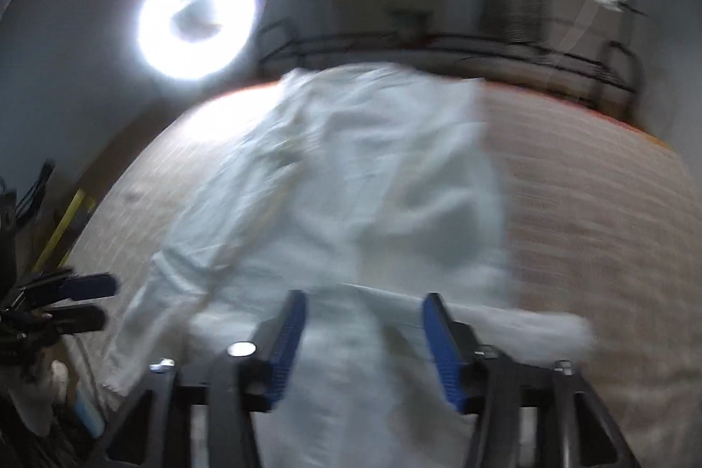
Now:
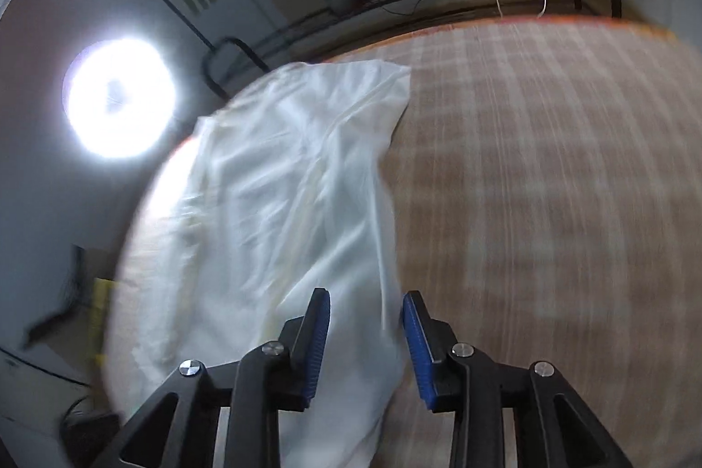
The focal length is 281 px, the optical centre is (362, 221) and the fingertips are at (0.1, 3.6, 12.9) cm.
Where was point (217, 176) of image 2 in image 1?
[321, 120]
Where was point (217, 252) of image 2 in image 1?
[324, 176]
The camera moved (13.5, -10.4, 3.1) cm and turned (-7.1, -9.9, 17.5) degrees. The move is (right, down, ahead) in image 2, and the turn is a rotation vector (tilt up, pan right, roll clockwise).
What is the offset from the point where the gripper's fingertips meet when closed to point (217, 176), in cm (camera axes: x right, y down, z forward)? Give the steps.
Same point in image 1: (321, 120)
Lens distortion: too large to triangulate
Estimated depth: about 30.0 cm
Right of the camera: about -17.3 cm
Down from the camera: about -5.3 cm
Offset = (right, down, depth) - fingertips = (-17.3, -5.3, 30.0) - (0.1, 3.6, 12.9) = (-17.4, -8.9, 17.1) cm
Would the fingertips close on that exact spot? no
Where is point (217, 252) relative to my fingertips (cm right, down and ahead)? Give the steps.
Same point in image 1: (324, 176)
Lens distortion: too large to triangulate
Estimated depth: about 24.6 cm
Right of the camera: about -14.1 cm
Down from the camera: about 3.0 cm
Offset = (right, down, depth) - fingertips = (-14.1, 3.0, 24.6) - (0.1, 3.6, 12.9) = (-14.2, -0.6, 11.7) cm
Would the fingertips close on that exact spot? no
